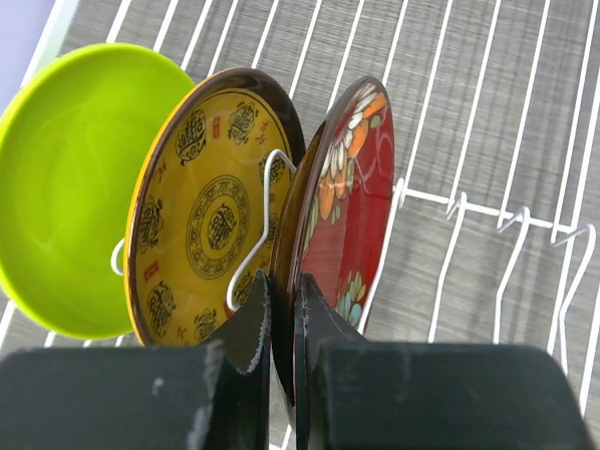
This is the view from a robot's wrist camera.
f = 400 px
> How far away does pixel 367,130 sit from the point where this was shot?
19.3 centimeters
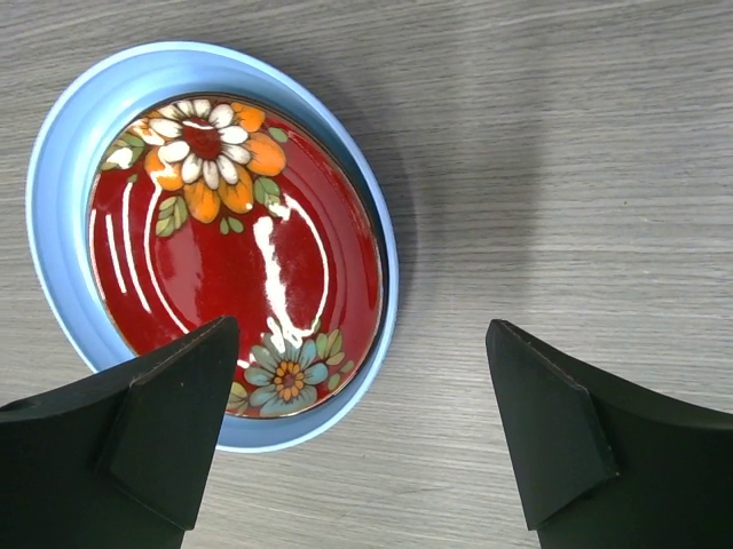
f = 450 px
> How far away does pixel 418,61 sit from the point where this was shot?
18.2 centimeters
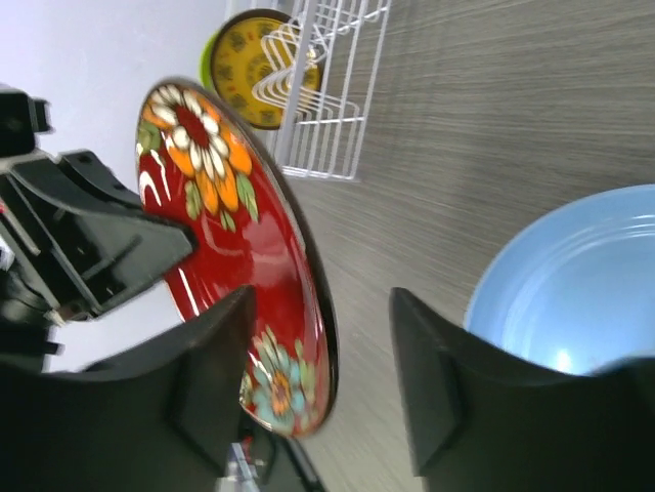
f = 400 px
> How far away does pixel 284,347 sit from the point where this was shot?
16.7 centimeters
